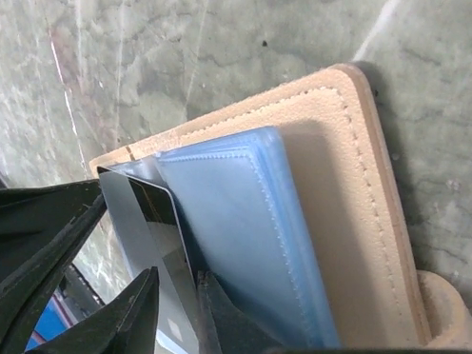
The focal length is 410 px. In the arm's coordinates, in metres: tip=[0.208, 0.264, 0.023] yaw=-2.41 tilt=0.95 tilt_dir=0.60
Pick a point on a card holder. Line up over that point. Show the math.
Card holder: pixel (357, 209)
Spot straight below the gripper: (177, 277)
Gap right in the image: about 0.052 m
Gap up in the image: about 0.065 m
Image right, in the arm's axes = (cos(yaw), sin(yaw)) = (cos(-2.41), sin(-2.41)) = (-0.744, -0.668)
Image up, in the arm's axes = (-sin(yaw), cos(yaw)) = (0.668, -0.744)
Move = gap right * image right + gap up * image up = 0.052 * (-0.744, -0.668) + 0.065 * (0.668, -0.744) = (0.005, -0.083) m
New position = tip + move = (0.208, 0.264) + (0.005, -0.083) = (0.213, 0.181) m
Distance to move = sqrt(0.005^2 + (-0.083)^2) = 0.083 m
Already lined up (within 0.02 m)? 0.083 >= 0.02, so no
